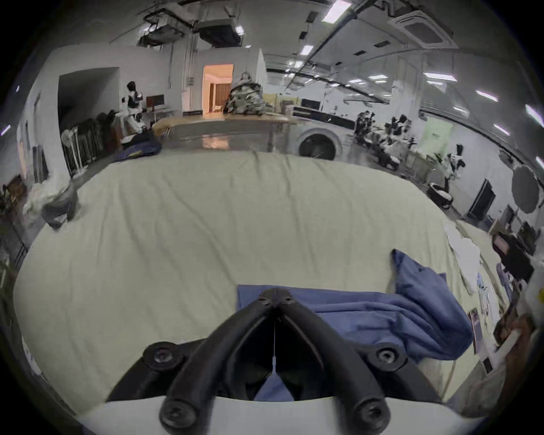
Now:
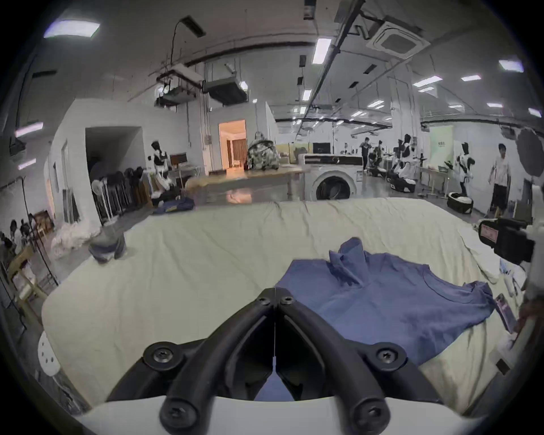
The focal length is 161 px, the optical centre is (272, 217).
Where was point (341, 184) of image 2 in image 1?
[327, 144]
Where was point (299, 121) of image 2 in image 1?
[292, 75]
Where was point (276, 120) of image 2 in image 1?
[268, 69]
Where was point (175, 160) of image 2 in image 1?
[151, 102]
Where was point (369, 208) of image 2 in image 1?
[357, 176]
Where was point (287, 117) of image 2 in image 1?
[279, 69]
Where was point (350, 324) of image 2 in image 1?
[332, 318]
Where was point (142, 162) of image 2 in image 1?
[116, 106]
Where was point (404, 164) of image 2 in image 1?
[392, 141]
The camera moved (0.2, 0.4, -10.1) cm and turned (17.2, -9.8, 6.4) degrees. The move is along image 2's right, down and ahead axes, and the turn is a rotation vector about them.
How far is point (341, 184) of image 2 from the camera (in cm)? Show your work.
In image 1: (327, 144)
Lens distortion: too large to triangulate
Depth ≈ 144.9 cm
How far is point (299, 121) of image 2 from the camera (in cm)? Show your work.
In image 1: (292, 75)
Lens distortion: too large to triangulate
Depth ≈ 683.2 cm
